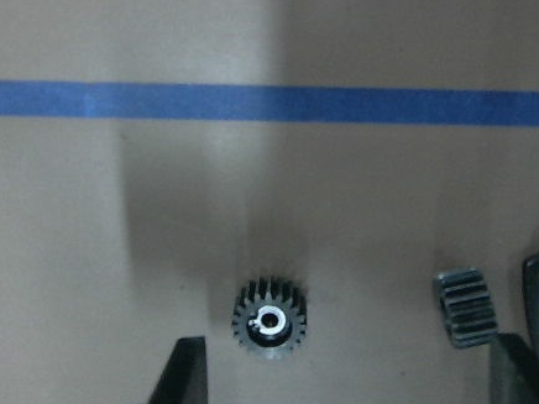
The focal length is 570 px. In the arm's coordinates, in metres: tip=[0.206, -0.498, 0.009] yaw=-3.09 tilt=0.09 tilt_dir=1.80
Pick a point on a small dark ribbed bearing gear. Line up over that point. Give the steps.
Small dark ribbed bearing gear: pixel (461, 288)
Going straight down, the gripper lands at: (341, 328)
Offset right in the image ≈ 0.036 m
Offset up in the image ≈ 0.014 m
Image right, in the arm's axes = (cos(yaw), sin(yaw)) = (cos(-3.09), sin(-3.09)) = (-0.999, -0.052)
Image up, in the arm's axes = (-sin(yaw), cos(yaw)) = (0.052, -0.999)
Move = offset right × image right + offset up × image up = 0.036 × (-0.999, -0.052) + 0.014 × (0.052, -0.999) = (-0.035, -0.016) m
Goal = tip + move = (0.206, -0.498) + (-0.035, -0.016) = (0.171, -0.514) m
Distance to move = √((-0.035)² + (-0.016)²) = 0.038 m
Already lined up (within 0.02 m)? 0.038 ≥ 0.02, so no
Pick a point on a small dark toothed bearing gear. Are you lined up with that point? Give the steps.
Small dark toothed bearing gear: pixel (268, 316)
Going straight down, the gripper lands at: (341, 328)
Offset right in the image ≈ -0.022 m
Offset up in the image ≈ 0.008 m
Image right, in the arm's axes = (cos(yaw), sin(yaw)) = (cos(-3.09), sin(-3.09)) = (-0.999, -0.052)
Image up, in the arm's axes = (-sin(yaw), cos(yaw)) = (0.052, -0.999)
Move = offset right × image right + offset up × image up = -0.022 × (-0.999, -0.052) + 0.008 × (0.052, -0.999) = (0.022, -0.007) m
Goal = tip + move = (0.206, -0.498) + (0.022, -0.007) = (0.228, -0.505) m
Distance to move = √(0.022² + (-0.007)²) = 0.023 m
Lined up (within 0.02 m)? 0.023 ≥ 0.02, so no
